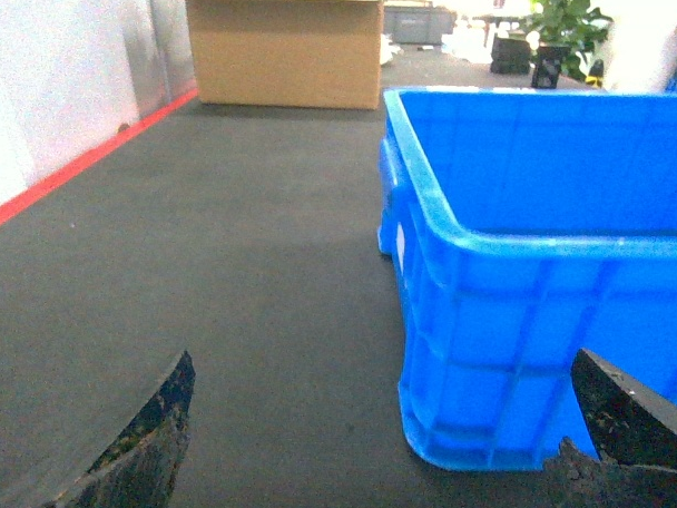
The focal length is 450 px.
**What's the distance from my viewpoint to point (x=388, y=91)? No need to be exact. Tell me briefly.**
Looks like 17 inches.

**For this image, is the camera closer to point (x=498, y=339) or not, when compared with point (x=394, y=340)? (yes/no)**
yes

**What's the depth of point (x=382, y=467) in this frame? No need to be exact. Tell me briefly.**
That's 11 inches.

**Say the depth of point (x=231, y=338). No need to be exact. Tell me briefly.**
It's roughly 15 inches from the lens.

